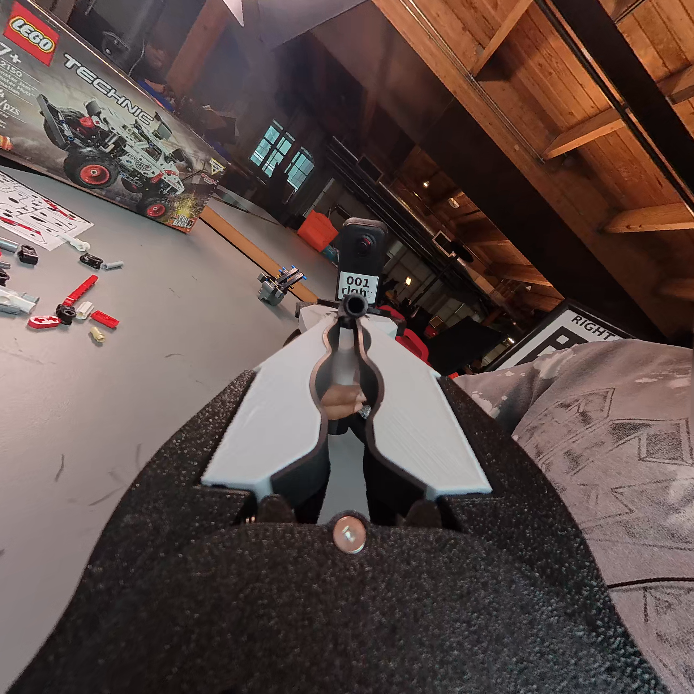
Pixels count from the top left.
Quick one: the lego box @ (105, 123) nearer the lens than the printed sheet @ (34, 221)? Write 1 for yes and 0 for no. 0
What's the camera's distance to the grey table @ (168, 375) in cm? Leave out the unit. 23.0
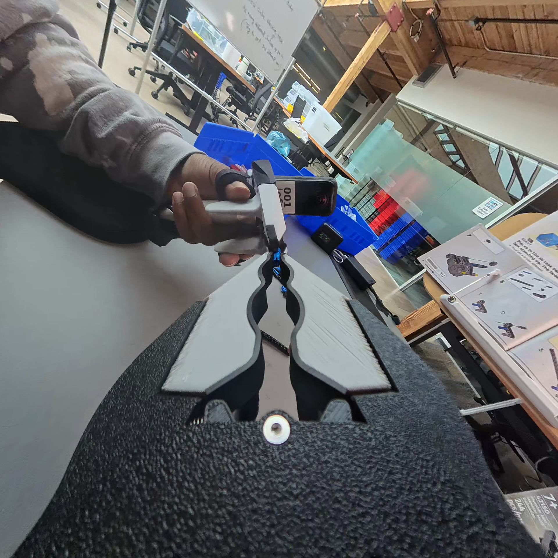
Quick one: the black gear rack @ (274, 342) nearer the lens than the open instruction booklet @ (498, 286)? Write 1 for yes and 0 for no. 1
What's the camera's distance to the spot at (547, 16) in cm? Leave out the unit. 284.5
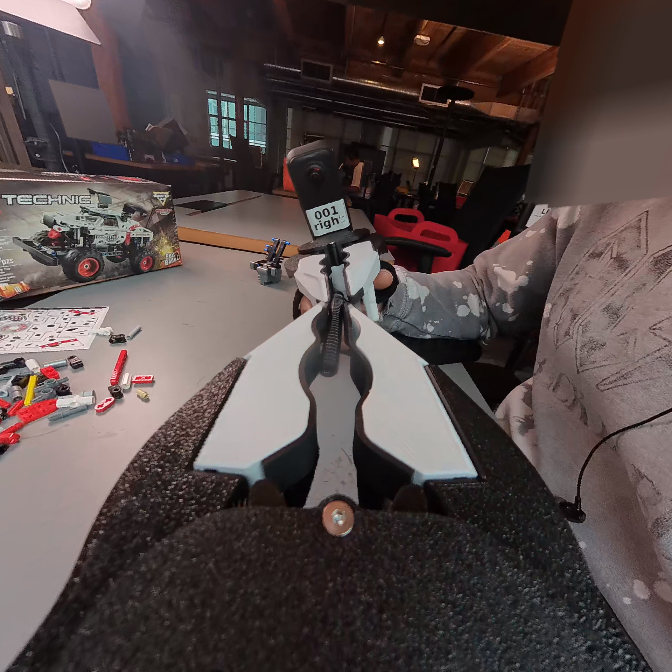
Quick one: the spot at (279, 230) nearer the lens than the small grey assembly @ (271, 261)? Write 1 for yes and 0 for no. 0
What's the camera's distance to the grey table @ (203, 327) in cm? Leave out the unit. 38.1
